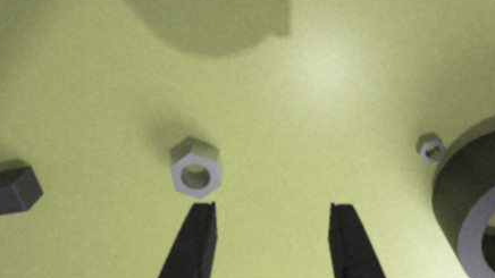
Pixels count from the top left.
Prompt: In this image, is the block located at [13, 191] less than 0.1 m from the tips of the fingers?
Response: No

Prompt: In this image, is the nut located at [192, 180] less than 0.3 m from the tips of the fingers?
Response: Yes

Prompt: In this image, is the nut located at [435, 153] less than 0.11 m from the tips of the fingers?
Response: No

